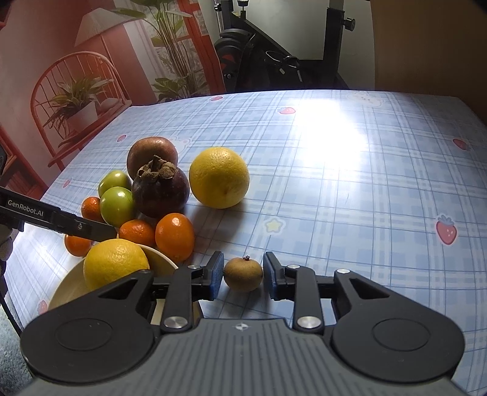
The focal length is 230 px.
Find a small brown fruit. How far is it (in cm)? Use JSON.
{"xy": [243, 275], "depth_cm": 12.4}
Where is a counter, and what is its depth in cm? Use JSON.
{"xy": [350, 183], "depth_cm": 20.2}
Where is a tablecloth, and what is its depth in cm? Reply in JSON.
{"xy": [335, 146], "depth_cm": 24.4}
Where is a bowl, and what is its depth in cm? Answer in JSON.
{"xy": [163, 262], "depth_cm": 16.7}
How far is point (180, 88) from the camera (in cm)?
95.3
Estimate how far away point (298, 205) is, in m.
0.20
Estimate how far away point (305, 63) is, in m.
0.78
